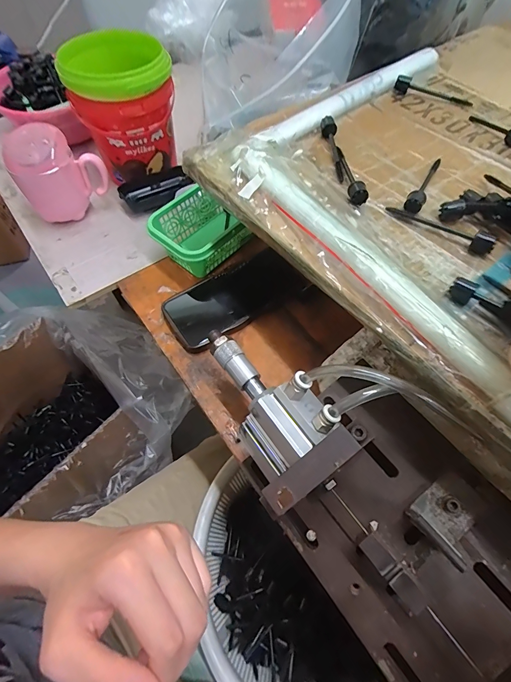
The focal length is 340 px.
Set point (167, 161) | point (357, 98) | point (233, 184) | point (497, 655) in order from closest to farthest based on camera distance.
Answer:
point (497, 655), point (233, 184), point (357, 98), point (167, 161)

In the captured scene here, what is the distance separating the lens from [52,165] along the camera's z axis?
41.3 cm

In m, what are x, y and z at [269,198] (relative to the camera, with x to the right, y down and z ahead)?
(0.012, -0.125, 0.297)

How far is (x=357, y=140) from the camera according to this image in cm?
34.4

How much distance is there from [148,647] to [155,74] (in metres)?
0.533

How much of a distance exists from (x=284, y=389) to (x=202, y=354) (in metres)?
0.146

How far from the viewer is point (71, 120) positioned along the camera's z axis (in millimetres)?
524

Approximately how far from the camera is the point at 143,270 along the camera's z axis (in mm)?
441

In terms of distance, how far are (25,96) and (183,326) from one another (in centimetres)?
43.9

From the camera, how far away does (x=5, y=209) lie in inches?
51.32

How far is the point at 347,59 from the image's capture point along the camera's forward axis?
417mm

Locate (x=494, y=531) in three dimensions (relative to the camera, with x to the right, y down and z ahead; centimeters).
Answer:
(17.1, 13.6, 24.1)

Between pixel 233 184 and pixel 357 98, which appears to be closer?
pixel 233 184

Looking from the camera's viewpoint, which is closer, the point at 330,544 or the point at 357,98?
the point at 330,544

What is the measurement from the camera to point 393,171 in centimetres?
32.0

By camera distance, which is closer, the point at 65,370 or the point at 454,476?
the point at 454,476

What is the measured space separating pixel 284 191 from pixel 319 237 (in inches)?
2.28

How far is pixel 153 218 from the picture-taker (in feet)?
1.325

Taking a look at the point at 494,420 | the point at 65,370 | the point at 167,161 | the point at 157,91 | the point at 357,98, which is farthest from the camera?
the point at 65,370

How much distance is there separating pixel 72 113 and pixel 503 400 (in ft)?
2.145

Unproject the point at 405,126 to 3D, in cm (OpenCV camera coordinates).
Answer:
(15.8, -22.6, 35.7)

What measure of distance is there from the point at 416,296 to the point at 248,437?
0.162 meters

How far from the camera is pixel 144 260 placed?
454 millimetres
